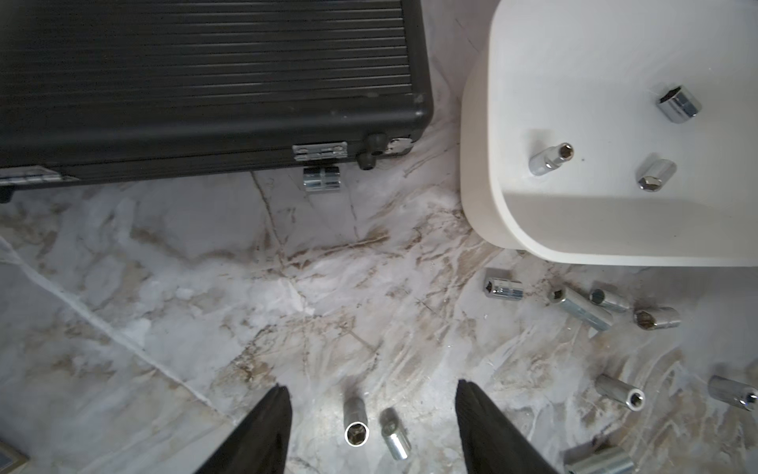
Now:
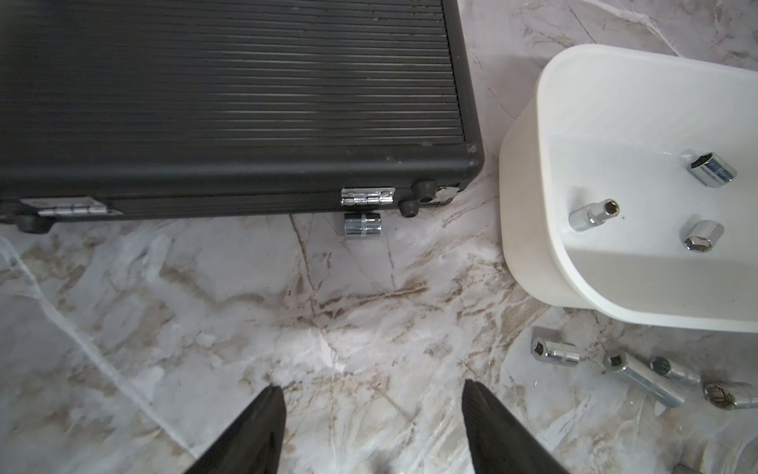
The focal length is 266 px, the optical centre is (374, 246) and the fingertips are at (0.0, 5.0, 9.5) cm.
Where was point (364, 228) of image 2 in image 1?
[323, 182]
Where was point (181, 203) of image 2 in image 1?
[134, 166]
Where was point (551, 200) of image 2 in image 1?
[495, 149]
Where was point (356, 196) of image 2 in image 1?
[309, 152]
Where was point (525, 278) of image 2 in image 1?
[478, 224]
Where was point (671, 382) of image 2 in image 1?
[603, 310]
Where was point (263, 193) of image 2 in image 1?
[214, 153]
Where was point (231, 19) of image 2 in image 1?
out of view
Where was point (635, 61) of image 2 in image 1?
out of view
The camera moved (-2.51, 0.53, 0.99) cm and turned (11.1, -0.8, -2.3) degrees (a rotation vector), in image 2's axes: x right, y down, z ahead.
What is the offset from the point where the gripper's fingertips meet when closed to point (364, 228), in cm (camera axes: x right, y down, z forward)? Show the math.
Match in image 1: (323, 182)
Lens distortion: small
With the camera's turn undone = (323, 182) rotated by (-11.1, 0.8, 2.3) degrees = (330, 233)
Disparity in x = 330 - 364 = -34 px
Pixels from centre = 330 - 374 = -44 px
Depth = (focal length * move right - pixels from centre * move ahead) / disparity = (266 * (-2.51) - (-44) * 0.99) / (-34) = (-667.66 - (-43.56)) / (-34) = -624.1 / (-34) = 18.4 cm
Right of the camera = (x - centre x) * depth / focal length = (364 - 374) * 18.4 / 266 = -0.7 cm
Down from the camera = (y - centre y) * depth / focal length = (228 - 246) * 18.4 / 266 = -1.2 cm
From the fingertips = (right, down, depth) - fingertips = (-0.7, -1.2, 18.4) - (0.0, 5.0, 9.5) = (-0.7, -6.2, 8.9) cm
Between the fingers? no
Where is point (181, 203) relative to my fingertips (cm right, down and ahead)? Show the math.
Match in image 1: (134, 166)
Lens distortion: small
With the camera's turn undone = (134, 166) rotated by (-11.1, 0.8, 2.3) degrees = (152, 211)
Disparity in x = 152 - 181 = -29 px
Pixels from centre = 152 - 374 = -222 px
Depth = (focal length * move right - pixels from centre * move ahead) / disparity = (266 * (-2.51) - (-222) * 0.99) / (-29) = (-667.66 - (-219.78)) / (-29) = -447.88 / (-29) = 15.4 cm
Right of the camera = (x - centre x) * depth / focal length = (181 - 374) * 15.4 / 266 = -11.2 cm
Down from the camera = (y - centre y) * depth / focal length = (203 - 246) * 15.4 / 266 = -2.5 cm
From the fingertips = (right, down, depth) - fingertips = (-11.2, -2.5, 15.4) - (0.0, 5.0, 9.5) = (-11.2, -7.5, 5.9) cm
Between the fingers? no
